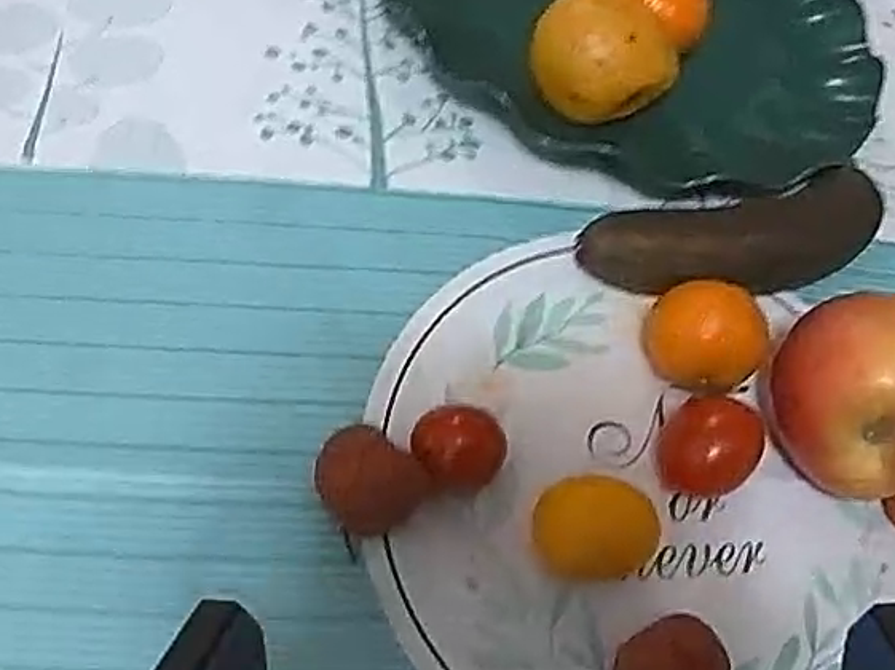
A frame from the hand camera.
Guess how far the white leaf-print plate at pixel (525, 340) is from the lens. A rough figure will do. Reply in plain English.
Looks like 13 inches.
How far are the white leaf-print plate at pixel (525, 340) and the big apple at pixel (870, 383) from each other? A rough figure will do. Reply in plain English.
My estimate is 4 inches.
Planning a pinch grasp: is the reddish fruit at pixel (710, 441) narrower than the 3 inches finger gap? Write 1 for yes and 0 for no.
1
